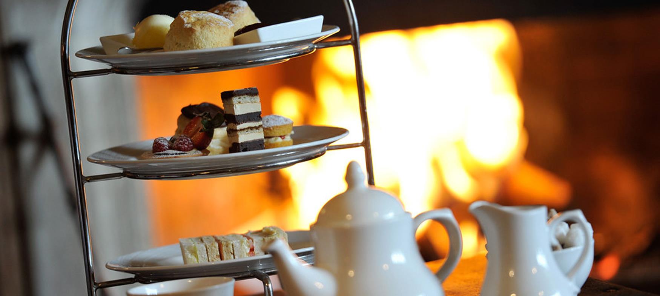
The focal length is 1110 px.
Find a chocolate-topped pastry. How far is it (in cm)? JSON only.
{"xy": [243, 119], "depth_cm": 103.1}
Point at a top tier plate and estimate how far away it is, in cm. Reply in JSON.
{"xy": [208, 57], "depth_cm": 97.6}
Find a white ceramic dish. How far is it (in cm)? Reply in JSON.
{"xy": [220, 163], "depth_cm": 98.7}
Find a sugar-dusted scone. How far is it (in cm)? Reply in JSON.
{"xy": [198, 31], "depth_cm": 98.0}
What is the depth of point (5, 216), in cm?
133.2
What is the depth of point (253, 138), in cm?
103.9
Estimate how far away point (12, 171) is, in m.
1.339
